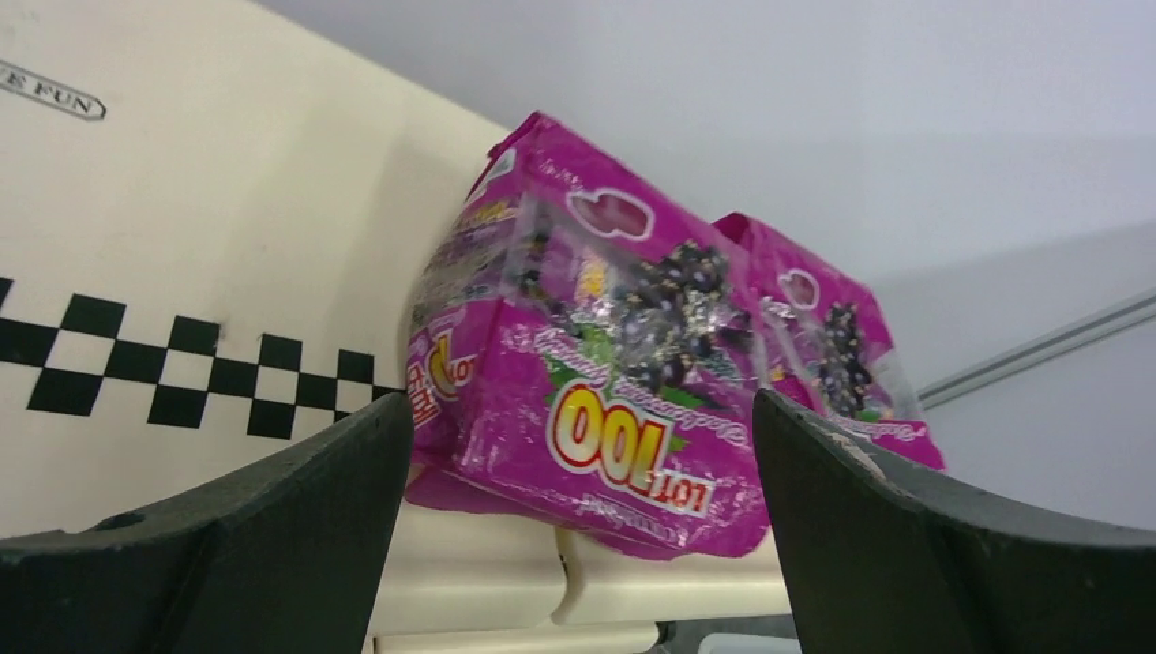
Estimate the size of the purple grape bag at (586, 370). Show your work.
Physical size ≈ 14.8 cm
Opposite edges: (584, 141), (588, 532)
Apparent size = √((588 - 584)² + (532 - 141)²) = 391 px
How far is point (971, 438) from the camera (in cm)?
89.7
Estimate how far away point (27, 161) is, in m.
0.176
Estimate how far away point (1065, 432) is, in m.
0.806
